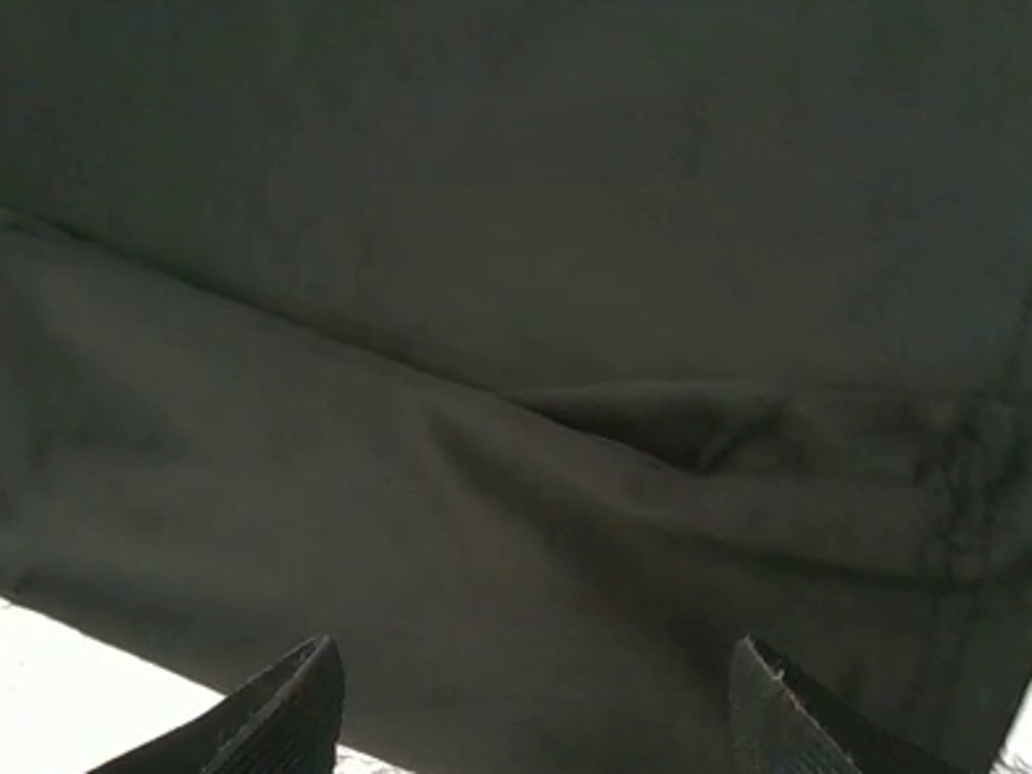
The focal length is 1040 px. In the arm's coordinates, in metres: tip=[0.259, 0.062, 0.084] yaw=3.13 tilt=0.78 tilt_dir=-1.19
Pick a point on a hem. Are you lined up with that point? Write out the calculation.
Hem: pixel (859, 525)
Going straight down, the gripper lands at: (659, 567)
Gap right in the image ≈ 0.039 m
Gap up in the image ≈ 0.011 m
Image right, in the arm's axes = (cos(yaw), sin(yaw)) = (cos(3.13), sin(3.13)) = (-1.000, 0.012)
Image up, in the arm's axes = (-sin(yaw), cos(yaw)) = (-0.012, -1.000)
Move = gap right × image right + gap up × image up = 0.039 × (-1.000, 0.012) + 0.011 × (-0.012, -1.000) = (-0.039, -0.011) m
New position = tip + move = (0.259, 0.062) + (-0.039, -0.011) = (0.220, 0.051) m
Length of the move = √((-0.039)² + (-0.011)²) = 0.041 m
Lined up (within 0.02 m)? 0.041 ≥ 0.02, so no
